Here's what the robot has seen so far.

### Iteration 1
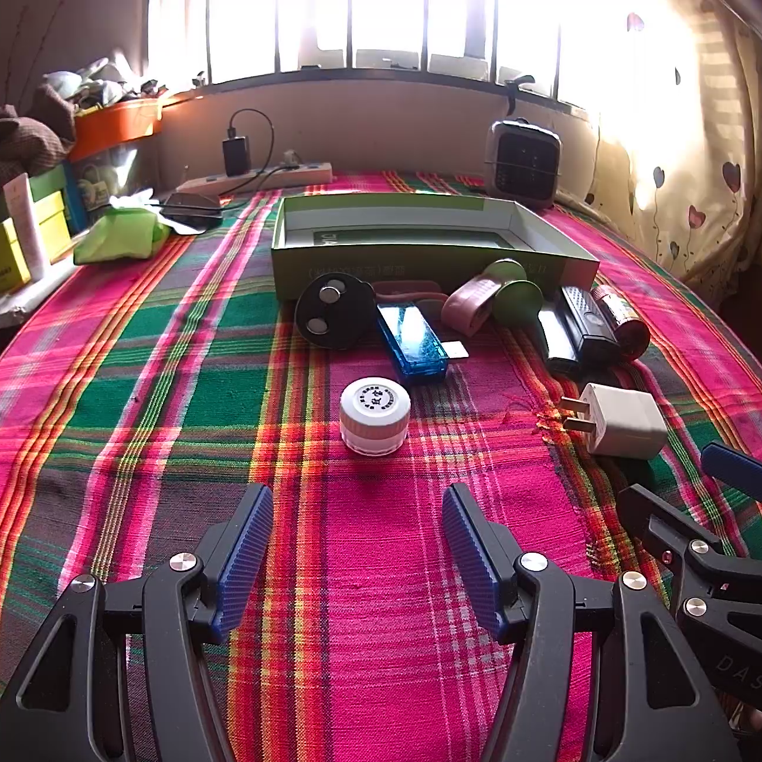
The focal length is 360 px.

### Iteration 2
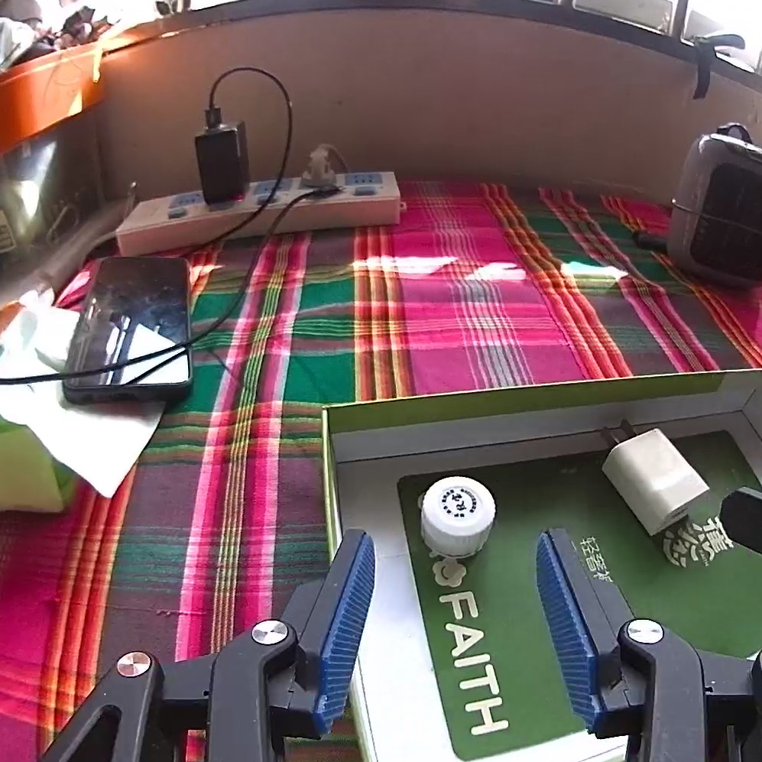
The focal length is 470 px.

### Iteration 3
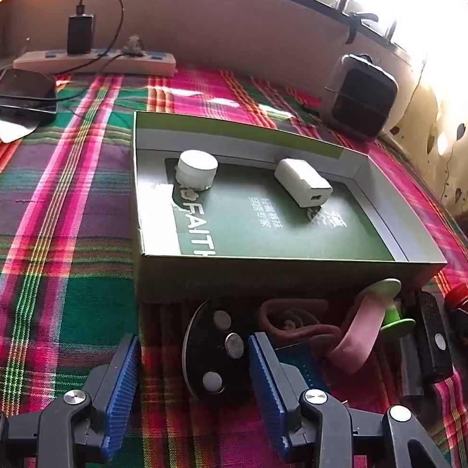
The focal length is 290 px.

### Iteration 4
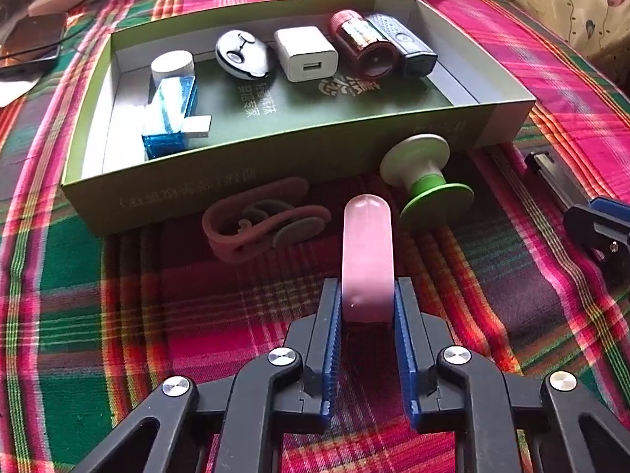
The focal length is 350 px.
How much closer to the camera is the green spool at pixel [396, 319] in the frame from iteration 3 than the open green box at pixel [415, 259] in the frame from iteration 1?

6.7cm.

